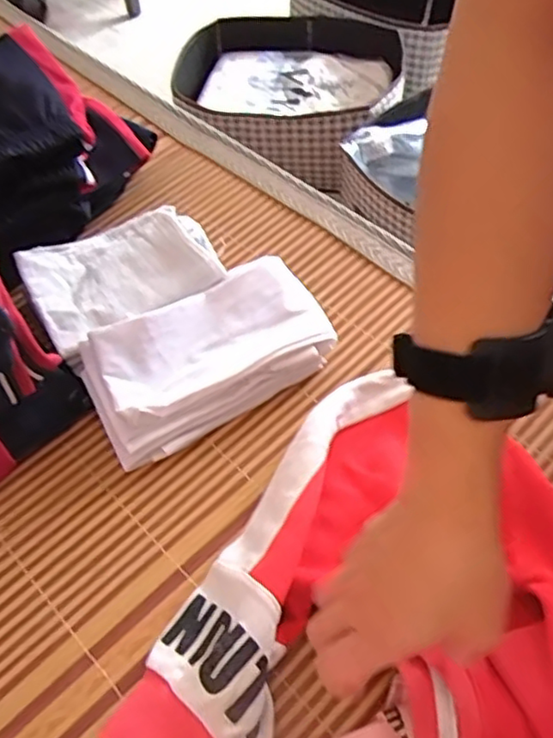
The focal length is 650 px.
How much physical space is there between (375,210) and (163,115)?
50.3 cm

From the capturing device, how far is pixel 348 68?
1.348m

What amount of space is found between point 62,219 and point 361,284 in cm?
25.7

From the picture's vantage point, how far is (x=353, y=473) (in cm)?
44.8

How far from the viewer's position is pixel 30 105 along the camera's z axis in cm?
53.7

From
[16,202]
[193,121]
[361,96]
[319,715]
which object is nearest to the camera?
[319,715]

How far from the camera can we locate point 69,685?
37.9 centimetres

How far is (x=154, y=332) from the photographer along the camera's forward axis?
18.71 inches

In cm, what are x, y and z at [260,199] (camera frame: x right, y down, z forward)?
(-1.5, -15.8, 60.9)

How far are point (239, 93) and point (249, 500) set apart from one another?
1.142 metres

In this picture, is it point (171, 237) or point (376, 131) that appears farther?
point (376, 131)

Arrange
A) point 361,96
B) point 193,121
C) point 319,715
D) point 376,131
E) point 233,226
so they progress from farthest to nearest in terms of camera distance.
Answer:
point 361,96 → point 376,131 → point 193,121 → point 233,226 → point 319,715

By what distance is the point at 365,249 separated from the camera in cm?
56.4

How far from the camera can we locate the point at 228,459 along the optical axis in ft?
1.519

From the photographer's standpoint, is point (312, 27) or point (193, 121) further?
point (312, 27)

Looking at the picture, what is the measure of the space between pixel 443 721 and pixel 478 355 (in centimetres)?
20.0

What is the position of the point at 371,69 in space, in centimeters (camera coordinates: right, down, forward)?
(19.2, -60.7, 133.3)

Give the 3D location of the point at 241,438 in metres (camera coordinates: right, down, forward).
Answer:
(-0.025, 0.051, 0.472)

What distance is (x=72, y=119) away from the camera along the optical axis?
0.527 metres

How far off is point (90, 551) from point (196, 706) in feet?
0.435

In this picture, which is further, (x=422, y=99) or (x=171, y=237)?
(x=422, y=99)

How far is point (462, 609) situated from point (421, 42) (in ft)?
4.317

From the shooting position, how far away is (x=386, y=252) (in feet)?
1.835
